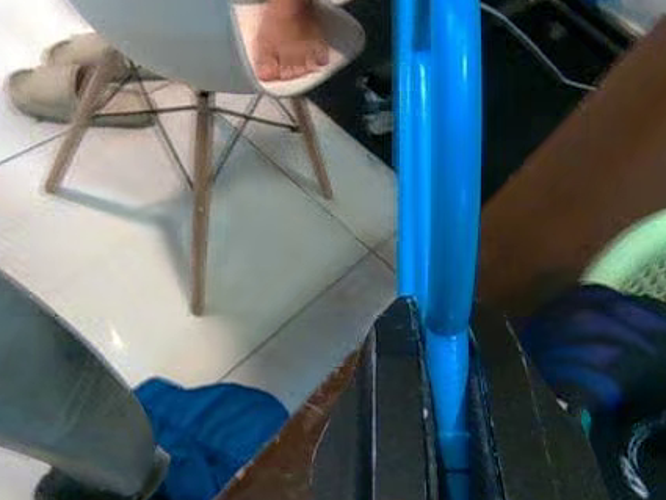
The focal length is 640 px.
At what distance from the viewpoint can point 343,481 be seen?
0.230ft

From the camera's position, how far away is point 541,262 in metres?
0.393

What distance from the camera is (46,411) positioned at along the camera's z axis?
46.3 cm

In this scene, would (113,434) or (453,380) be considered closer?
(453,380)

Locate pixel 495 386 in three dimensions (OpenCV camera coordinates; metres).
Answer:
(0.020, 0.017, 0.076)

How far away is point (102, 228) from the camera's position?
1.238 metres

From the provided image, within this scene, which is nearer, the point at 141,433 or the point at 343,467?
the point at 343,467

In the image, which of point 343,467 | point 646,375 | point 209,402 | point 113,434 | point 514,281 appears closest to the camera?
point 343,467

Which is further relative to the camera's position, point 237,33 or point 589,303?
point 237,33

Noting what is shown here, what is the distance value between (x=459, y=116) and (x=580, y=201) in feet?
1.302

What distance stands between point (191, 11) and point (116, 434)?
0.434m

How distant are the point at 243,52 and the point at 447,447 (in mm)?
707

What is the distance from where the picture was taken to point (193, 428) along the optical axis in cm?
99.4

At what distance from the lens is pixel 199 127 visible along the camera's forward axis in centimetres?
97.4

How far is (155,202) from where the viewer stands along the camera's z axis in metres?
1.287

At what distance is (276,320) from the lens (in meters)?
1.188

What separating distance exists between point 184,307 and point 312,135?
412 mm

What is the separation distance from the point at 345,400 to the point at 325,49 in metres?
0.869

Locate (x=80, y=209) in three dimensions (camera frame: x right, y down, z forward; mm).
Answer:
(-485, -81, 1249)

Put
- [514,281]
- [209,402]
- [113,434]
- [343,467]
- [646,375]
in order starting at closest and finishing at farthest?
[343,467] < [646,375] < [514,281] < [113,434] < [209,402]

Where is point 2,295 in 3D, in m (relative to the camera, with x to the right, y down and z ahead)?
(-0.205, 0.028, 0.408)

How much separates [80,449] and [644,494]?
44.1 cm

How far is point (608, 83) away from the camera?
531mm
